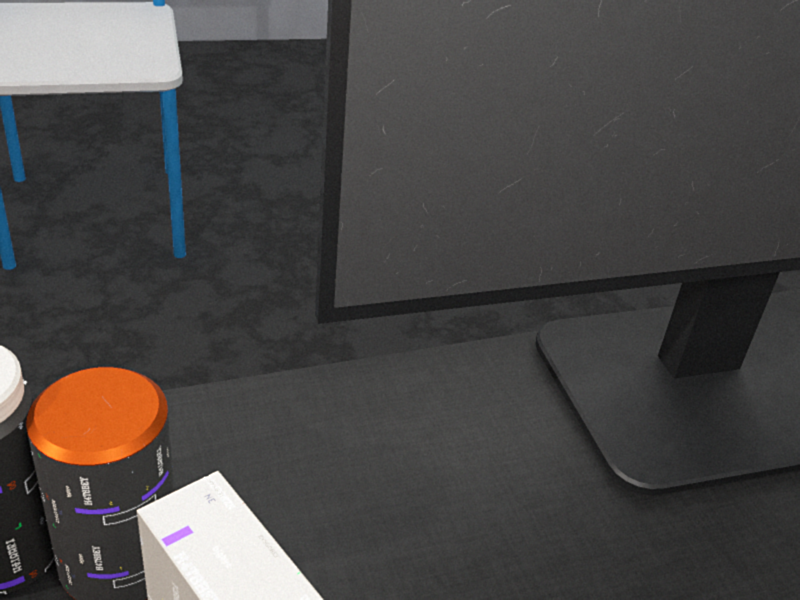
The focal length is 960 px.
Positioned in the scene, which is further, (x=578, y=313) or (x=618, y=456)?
(x=578, y=313)

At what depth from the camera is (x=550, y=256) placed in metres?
0.57

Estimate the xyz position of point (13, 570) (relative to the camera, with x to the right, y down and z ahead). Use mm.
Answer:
(-203, 142, 506)

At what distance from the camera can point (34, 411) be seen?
462mm

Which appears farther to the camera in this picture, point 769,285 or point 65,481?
point 769,285

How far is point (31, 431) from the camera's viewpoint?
45.5 centimetres

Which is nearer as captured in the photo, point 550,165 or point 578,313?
point 550,165

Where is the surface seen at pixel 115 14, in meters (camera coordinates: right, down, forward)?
(-0.656, -0.658, 2.222)

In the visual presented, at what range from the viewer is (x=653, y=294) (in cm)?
232.7

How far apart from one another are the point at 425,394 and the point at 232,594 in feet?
1.12

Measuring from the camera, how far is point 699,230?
1.941ft

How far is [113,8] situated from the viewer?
7.374 feet

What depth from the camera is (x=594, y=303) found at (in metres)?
2.28

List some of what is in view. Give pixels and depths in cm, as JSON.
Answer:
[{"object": "can", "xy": [100, 475], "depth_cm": 45.0}]

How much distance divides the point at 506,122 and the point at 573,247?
4.07 inches

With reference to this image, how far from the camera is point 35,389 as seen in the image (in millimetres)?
1899

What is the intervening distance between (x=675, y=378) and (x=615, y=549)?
16.2 cm

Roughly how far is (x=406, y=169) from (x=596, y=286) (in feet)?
0.53
